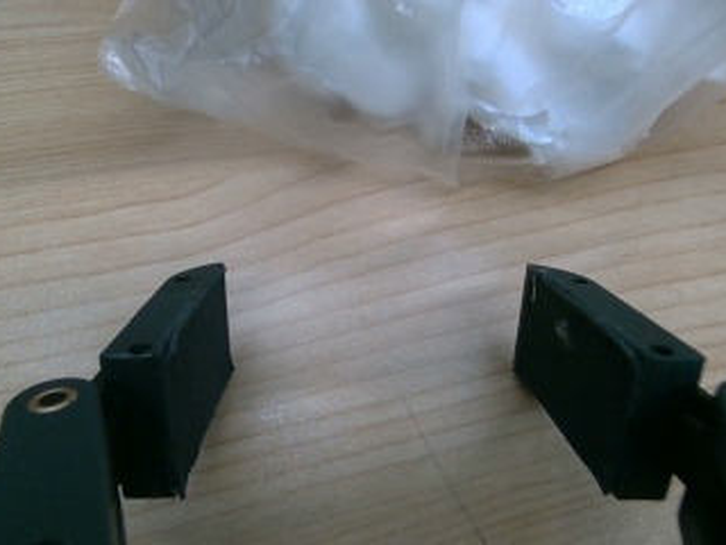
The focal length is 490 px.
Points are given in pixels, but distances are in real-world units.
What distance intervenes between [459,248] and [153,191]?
81 millimetres

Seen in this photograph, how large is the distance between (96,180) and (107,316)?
1.66 inches

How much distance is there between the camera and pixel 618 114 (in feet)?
0.371

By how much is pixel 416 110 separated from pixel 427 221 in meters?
0.028

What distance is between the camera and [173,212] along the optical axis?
0.124 metres

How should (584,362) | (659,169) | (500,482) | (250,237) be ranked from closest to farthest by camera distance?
(584,362) → (500,482) → (250,237) → (659,169)

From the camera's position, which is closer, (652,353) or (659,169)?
(652,353)

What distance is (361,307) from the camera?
11.5cm

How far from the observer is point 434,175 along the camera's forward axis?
131mm

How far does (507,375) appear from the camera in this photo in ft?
0.359

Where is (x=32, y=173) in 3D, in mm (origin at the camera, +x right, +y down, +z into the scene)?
(-90, -27, 127)

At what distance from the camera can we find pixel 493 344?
113 millimetres

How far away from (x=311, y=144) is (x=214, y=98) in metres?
0.027

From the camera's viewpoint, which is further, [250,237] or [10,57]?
[10,57]

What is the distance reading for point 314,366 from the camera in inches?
4.20

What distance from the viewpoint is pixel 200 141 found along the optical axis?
0.450 feet

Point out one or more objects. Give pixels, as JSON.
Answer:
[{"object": "crumpled clear plastic bag", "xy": [445, 78]}]

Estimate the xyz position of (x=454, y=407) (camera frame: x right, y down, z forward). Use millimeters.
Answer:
(19, 28, 105)
